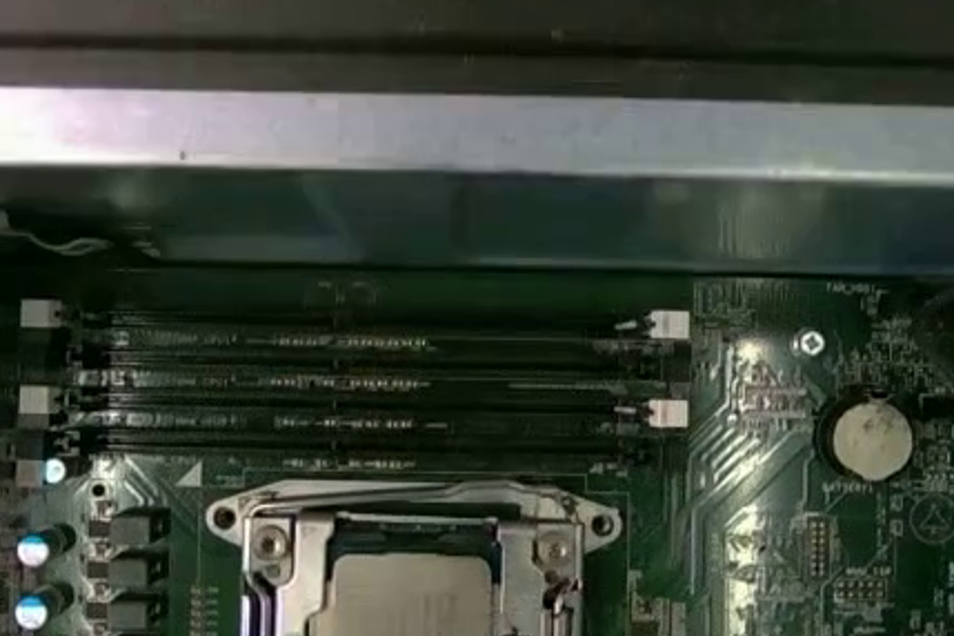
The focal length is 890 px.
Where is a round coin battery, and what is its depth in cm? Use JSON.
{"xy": [868, 441], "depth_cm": 21.6}
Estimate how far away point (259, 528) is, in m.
0.21
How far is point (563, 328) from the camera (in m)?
0.22
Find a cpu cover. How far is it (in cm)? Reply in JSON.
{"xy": [270, 608], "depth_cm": 21.5}
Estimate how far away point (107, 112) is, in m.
0.07
